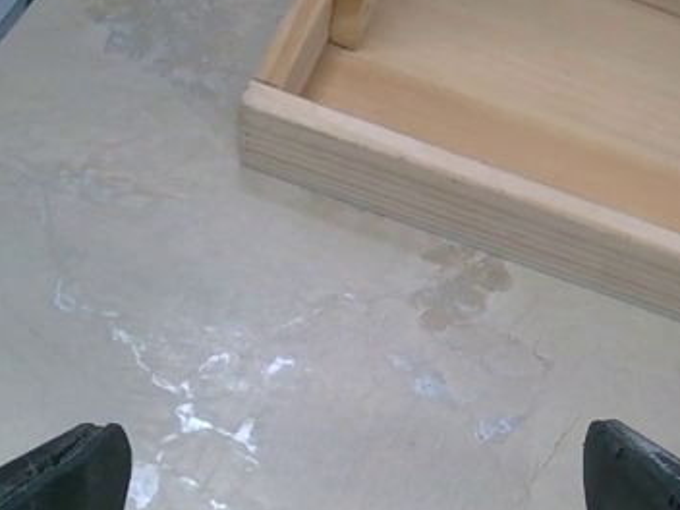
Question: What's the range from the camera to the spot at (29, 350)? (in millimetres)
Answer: Roughly 391 mm

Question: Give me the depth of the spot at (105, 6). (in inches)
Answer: Roughly 19.5 in

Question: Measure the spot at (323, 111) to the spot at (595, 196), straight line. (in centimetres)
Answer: Roughly 16.5 cm

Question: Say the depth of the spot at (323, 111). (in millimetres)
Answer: Roughly 410 mm

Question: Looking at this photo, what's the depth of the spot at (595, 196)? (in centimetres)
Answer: Roughly 46.2 cm

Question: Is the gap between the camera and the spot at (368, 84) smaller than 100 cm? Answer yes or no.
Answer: Yes

